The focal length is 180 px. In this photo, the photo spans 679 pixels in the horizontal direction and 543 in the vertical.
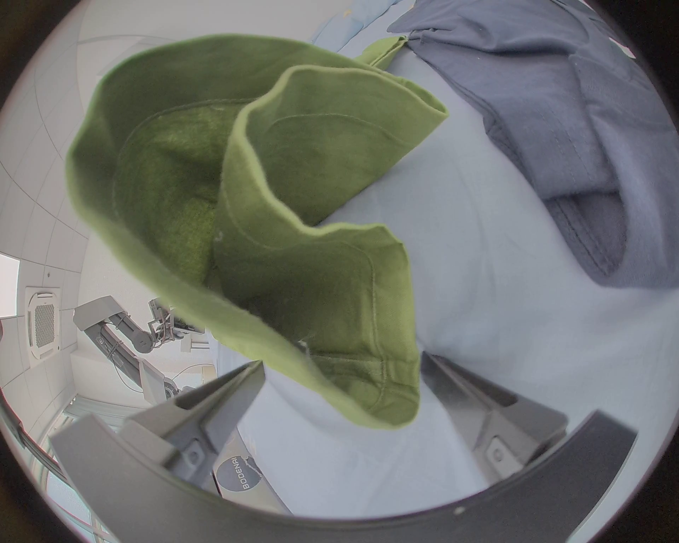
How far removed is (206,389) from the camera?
54mm
